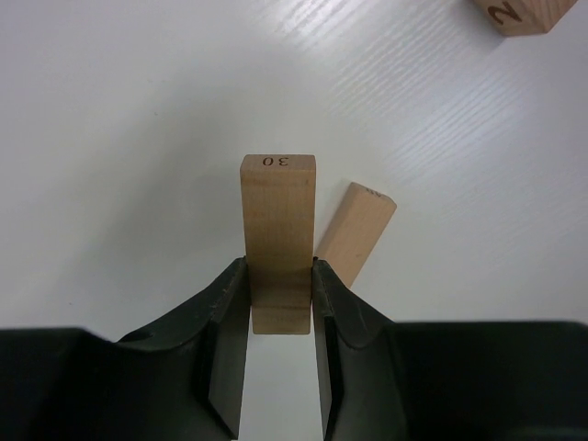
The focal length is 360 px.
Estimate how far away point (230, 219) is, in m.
0.20
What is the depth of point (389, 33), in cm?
17.1
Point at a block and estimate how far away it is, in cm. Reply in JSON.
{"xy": [278, 183], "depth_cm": 11.8}
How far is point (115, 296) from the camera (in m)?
0.22
